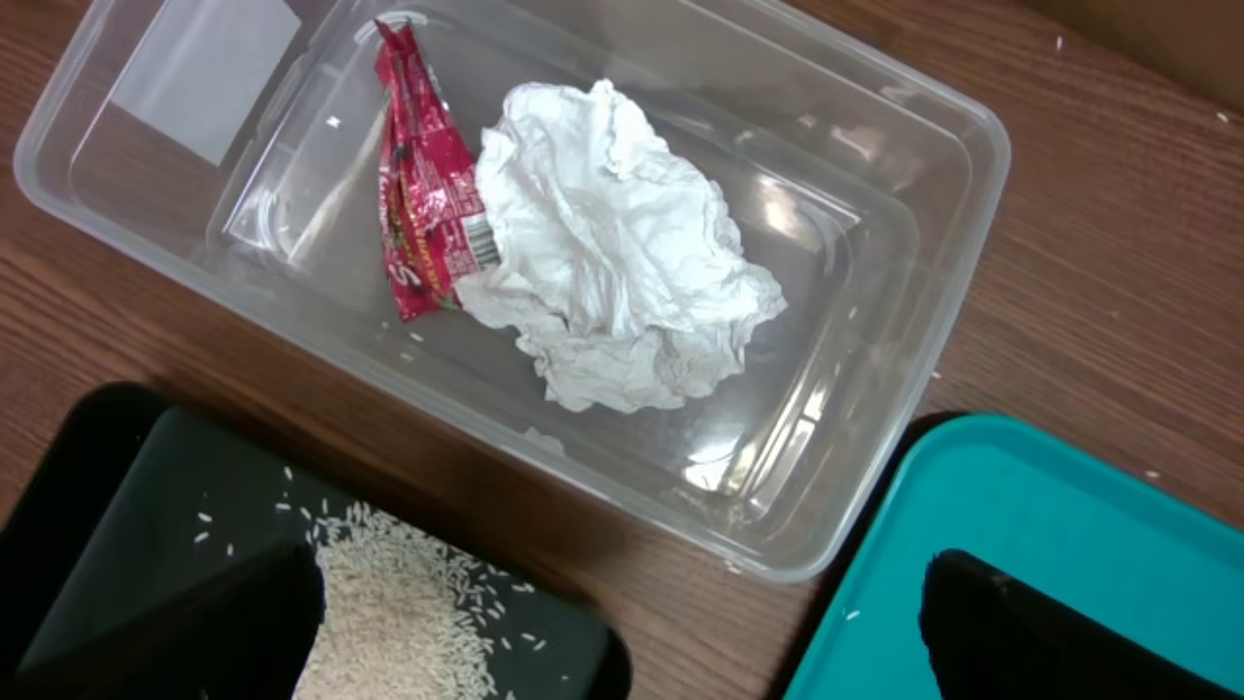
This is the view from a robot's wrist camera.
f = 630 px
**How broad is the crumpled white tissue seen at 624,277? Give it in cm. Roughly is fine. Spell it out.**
twelve centimetres

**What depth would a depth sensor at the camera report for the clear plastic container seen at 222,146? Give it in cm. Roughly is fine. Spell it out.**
thirty-one centimetres

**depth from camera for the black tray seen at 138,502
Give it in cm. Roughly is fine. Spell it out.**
thirty-one centimetres

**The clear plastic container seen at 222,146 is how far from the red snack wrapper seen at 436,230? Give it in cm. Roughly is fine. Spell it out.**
twelve centimetres

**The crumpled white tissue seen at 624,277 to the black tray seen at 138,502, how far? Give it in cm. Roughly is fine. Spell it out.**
twenty-six centimetres

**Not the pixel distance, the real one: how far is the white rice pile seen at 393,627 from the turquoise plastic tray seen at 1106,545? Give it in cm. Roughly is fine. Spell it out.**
thirty-six centimetres

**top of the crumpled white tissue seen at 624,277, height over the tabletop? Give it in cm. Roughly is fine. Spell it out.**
four centimetres

